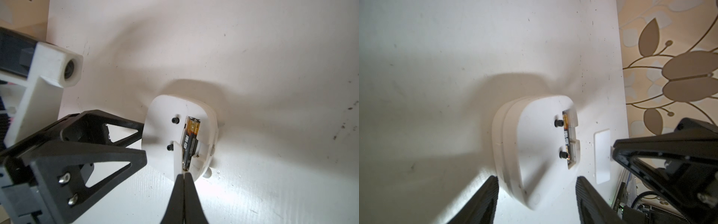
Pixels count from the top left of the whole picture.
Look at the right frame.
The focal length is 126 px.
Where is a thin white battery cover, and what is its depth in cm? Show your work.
Location: (601, 155)
Edges: (601, 130), (602, 182)
Size in pixels = sqrt((602 - 601)^2 + (182 - 130)^2) = 52 px
Physical size: about 11.8 cm
Distance from the camera = focal length * physical size / size in pixels = 126 * 11.8 / 52 = 28.6 cm
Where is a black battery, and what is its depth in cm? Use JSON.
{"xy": [567, 135], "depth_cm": 14.5}
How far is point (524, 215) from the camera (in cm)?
13.6
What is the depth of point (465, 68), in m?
0.093
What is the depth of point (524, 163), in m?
0.096
